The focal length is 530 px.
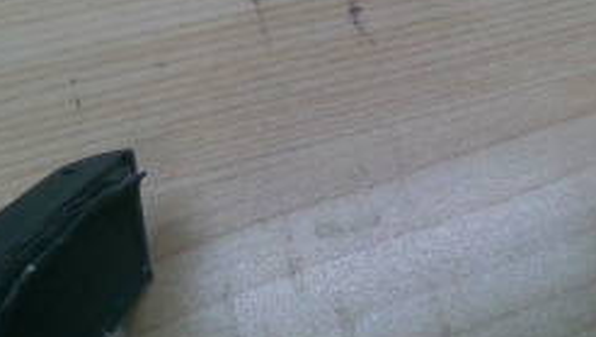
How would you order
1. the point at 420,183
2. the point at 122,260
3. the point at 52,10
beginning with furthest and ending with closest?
the point at 52,10, the point at 420,183, the point at 122,260

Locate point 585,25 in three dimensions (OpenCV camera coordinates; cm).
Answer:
(6.7, -3.3, 11.5)

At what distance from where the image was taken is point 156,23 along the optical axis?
0.125 metres

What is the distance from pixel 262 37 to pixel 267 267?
0.173 feet

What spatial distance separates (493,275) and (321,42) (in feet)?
0.204

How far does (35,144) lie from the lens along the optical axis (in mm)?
115

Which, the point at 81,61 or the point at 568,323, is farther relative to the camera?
the point at 81,61

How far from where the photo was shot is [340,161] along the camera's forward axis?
107 mm

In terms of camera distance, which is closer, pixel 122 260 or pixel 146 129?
pixel 122 260

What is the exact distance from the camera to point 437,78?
0.113m

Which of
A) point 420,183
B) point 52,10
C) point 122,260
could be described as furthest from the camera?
point 52,10

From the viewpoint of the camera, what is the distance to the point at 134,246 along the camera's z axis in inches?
3.30

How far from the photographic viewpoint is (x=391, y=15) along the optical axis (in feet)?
0.394

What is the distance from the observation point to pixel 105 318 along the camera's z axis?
7.8cm

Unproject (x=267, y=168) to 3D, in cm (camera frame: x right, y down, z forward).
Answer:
(-0.6, 0.0, 10.8)

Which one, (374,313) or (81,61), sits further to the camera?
(81,61)

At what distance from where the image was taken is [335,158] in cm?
10.7

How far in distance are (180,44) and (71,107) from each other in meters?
0.027

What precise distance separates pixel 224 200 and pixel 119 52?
45 millimetres

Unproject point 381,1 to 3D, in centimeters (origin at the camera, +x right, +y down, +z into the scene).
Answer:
(2.0, -4.0, 12.2)

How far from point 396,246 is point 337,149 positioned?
0.023m

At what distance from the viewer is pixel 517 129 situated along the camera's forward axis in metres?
0.106

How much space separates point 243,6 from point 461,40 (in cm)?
5.2
